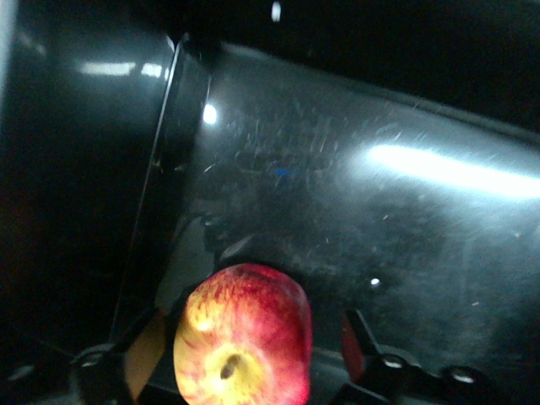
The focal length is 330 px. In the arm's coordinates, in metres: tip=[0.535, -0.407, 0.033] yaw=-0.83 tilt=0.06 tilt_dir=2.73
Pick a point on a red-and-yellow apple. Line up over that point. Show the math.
Red-and-yellow apple: pixel (244, 337)
Going straight down, the gripper lands at: (252, 329)
Gap right in the picture ≈ 0.001 m
Gap up in the picture ≈ 0.016 m, after correcting for the viewing angle (in raw pixels, the point is below the landing spot)
Picture right, in the arm's axes = (cos(yaw), sin(yaw)) = (cos(-0.83), sin(-0.83)) = (0.675, -0.738)
Picture up, in the arm's axes = (-sin(yaw), cos(yaw)) = (0.738, 0.675)
Move = gap right × picture right + gap up × picture up = 0.001 × (0.675, -0.738) + 0.016 × (0.738, 0.675) = (0.012, 0.010) m
New position = tip + move = (0.535, -0.407) + (0.012, 0.010) = (0.547, -0.397) m
Distance to move = √(0.012² + 0.010²) = 0.016 m
Lined up to begin with (within 0.02 m)? 0.016 < 0.02, so yes
